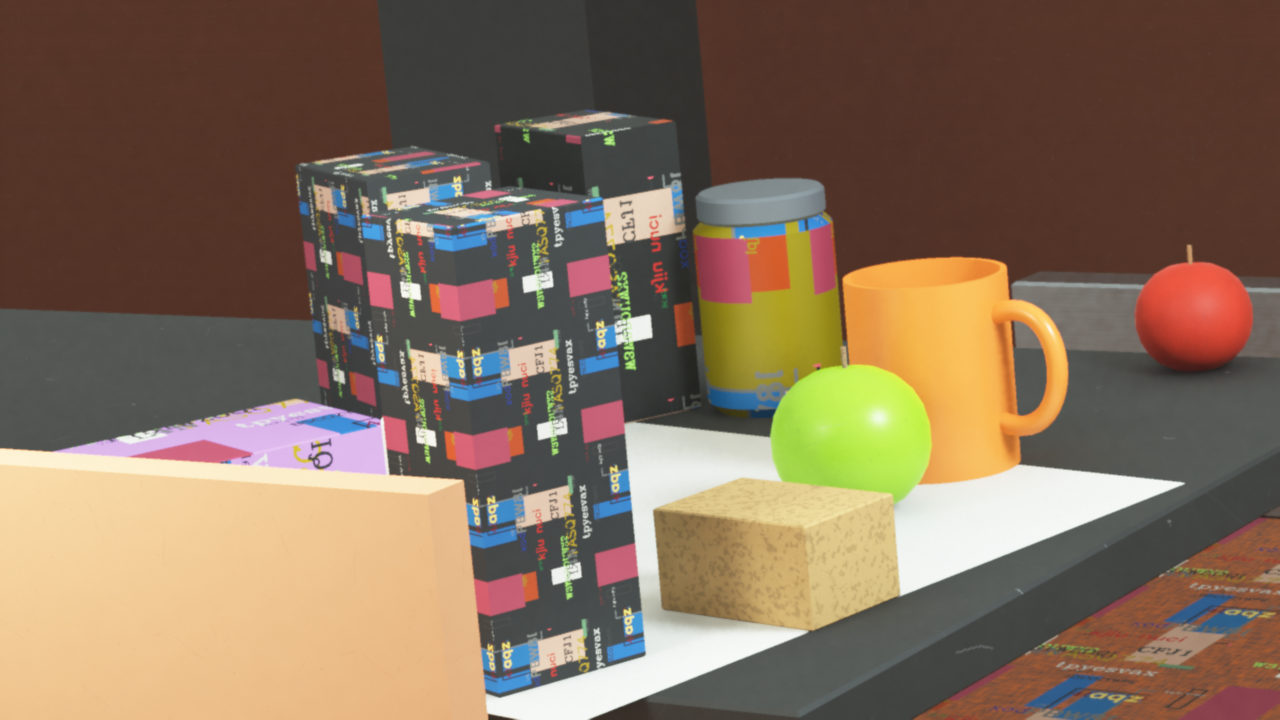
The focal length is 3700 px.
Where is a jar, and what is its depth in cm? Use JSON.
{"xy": [765, 291], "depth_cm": 196.7}
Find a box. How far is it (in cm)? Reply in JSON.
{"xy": [515, 416], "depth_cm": 149.8}
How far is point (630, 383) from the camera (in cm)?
200.0
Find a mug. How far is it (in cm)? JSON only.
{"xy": [954, 356], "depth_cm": 179.1}
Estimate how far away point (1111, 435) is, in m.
1.87
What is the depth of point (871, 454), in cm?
171.9
